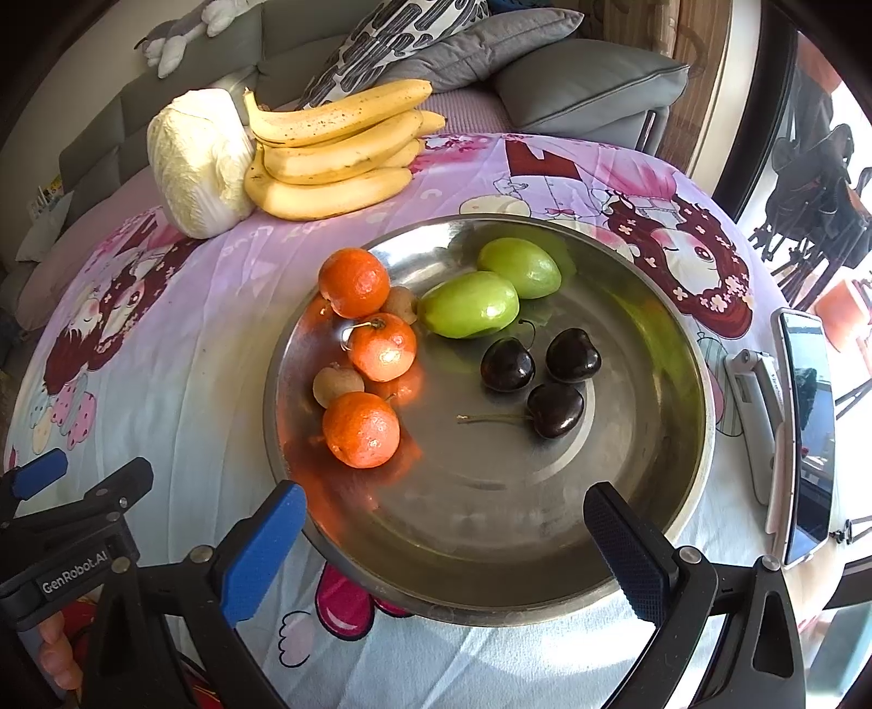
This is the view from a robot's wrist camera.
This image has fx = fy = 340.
Width of the green fruit located at (x=477, y=304) please. Measure in inches. Just the number. 1.4
What's the physical length of the green fruit located at (x=477, y=304) in inches? Just the number. 2.2
Looking at this photo, what's the depth of the round steel tray located at (x=467, y=530) in inches? Just the number. 5.7
